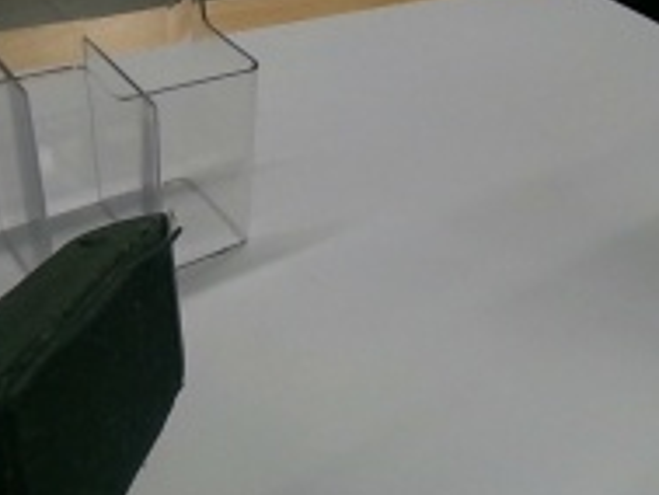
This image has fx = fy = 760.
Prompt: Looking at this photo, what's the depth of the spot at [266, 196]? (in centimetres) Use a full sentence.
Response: The camera sees the spot at [266, 196] at a depth of 36.1 centimetres.

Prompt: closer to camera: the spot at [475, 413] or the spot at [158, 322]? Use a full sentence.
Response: Between the spot at [475, 413] and the spot at [158, 322], the one closer to the camera is the spot at [158, 322].

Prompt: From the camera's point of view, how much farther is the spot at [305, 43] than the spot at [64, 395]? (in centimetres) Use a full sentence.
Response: In this image, the spot at [305, 43] is behind the spot at [64, 395] by roughly 42.5 centimetres.

